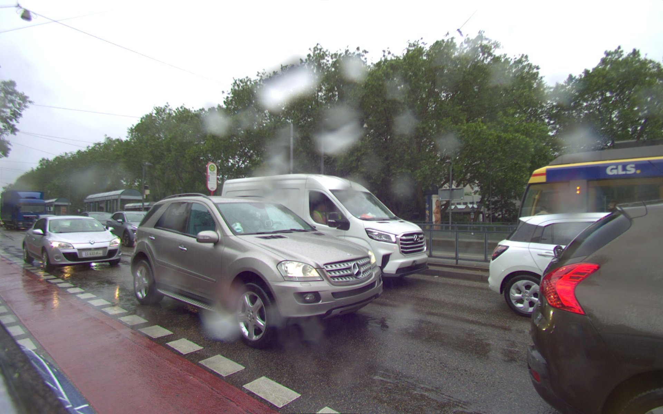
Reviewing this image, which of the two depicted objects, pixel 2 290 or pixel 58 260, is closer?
pixel 2 290

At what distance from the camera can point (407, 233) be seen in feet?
22.0

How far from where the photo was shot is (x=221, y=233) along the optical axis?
4.31 m

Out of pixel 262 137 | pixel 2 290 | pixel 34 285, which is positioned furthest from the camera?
pixel 262 137

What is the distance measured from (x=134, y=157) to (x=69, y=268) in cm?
6370

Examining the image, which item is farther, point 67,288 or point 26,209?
point 26,209

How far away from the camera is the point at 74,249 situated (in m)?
8.97

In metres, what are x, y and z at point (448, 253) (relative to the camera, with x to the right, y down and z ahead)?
(3.76, 1.44, 10.61)

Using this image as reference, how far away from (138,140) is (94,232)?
66.9 metres

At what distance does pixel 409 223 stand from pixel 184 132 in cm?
5171

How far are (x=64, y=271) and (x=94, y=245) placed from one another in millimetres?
884

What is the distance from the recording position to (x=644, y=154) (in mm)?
8746

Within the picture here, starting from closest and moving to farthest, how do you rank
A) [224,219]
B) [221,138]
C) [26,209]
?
[224,219] < [26,209] < [221,138]

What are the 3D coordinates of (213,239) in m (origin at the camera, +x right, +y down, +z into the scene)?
(-1.40, 0.40, 4.27)

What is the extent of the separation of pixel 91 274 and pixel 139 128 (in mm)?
60999

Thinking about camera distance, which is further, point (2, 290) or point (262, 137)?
point (262, 137)

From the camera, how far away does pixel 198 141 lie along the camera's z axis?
202ft

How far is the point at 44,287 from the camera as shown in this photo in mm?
7033

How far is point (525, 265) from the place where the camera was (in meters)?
4.86

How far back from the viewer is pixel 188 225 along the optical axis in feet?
16.2

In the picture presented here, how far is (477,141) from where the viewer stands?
2902 cm

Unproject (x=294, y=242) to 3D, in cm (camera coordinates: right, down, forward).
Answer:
(-38, 42, 412)

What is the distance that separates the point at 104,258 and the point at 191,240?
6410 mm
